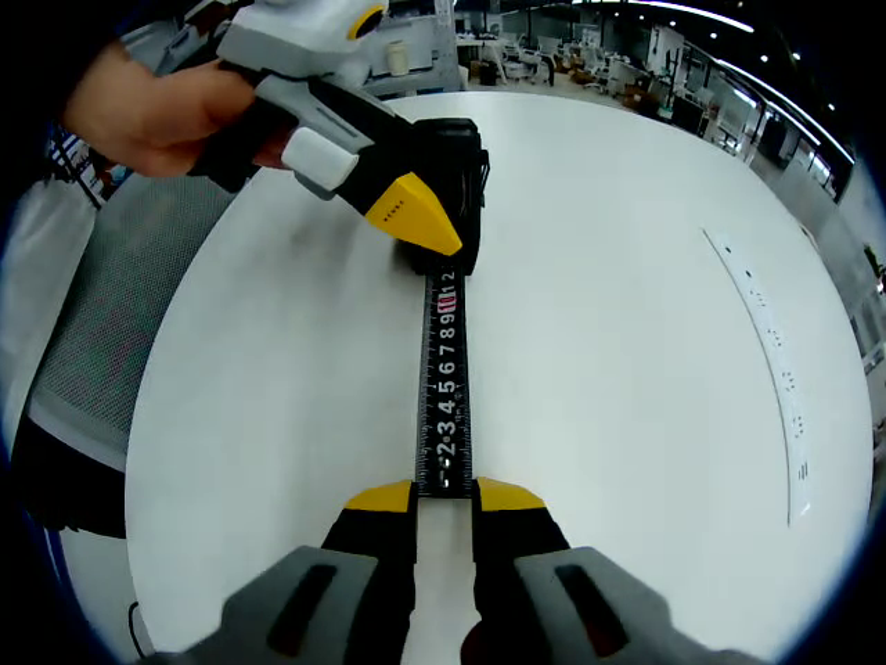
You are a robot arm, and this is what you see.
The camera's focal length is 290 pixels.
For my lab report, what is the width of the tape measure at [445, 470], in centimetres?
approx. 2.1cm
